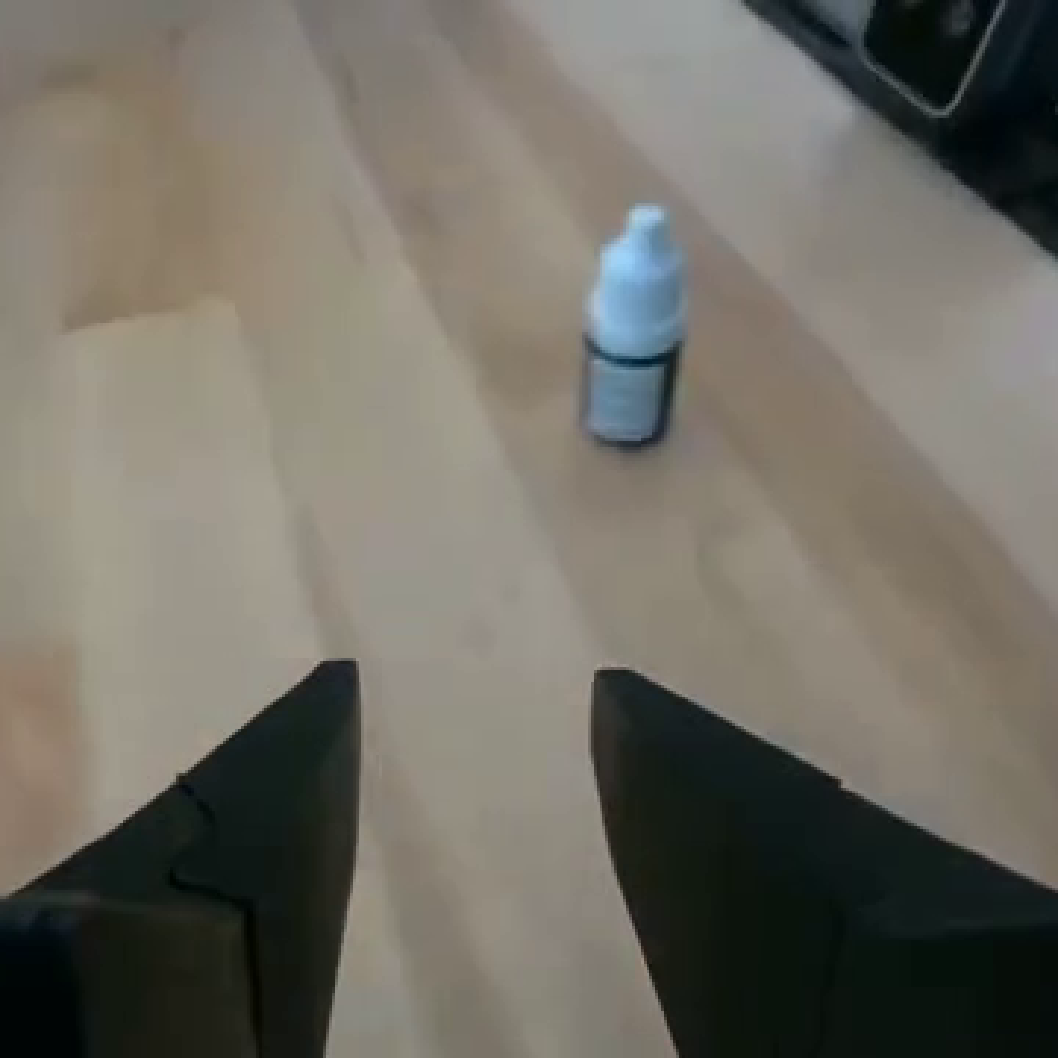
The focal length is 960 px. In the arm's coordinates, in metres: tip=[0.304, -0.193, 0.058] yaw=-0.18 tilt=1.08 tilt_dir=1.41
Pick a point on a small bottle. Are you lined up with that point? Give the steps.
Small bottle: pixel (633, 307)
Where the gripper would land, going straight down: (471, 881)
Offset right in the picture ≈ 0.034 m
Offset up in the picture ≈ 0.088 m
Picture right, in the arm's axes = (cos(yaw), sin(yaw)) = (cos(-0.18), sin(-0.18)) = (0.984, -0.179)
Picture up, in the arm's axes = (-sin(yaw), cos(yaw)) = (0.179, 0.984)
Move = offset right × picture right + offset up × picture up = 0.034 × (0.984, -0.179) + 0.088 × (0.179, 0.984) = (0.049, 0.081) m
Goal = tip + move = (0.304, -0.193) + (0.049, 0.081) = (0.353, -0.112) m
Distance to move = √(0.049² + 0.081²) = 0.095 m
Lined up (within 0.02 m)? 0.095 ≥ 0.02, so no
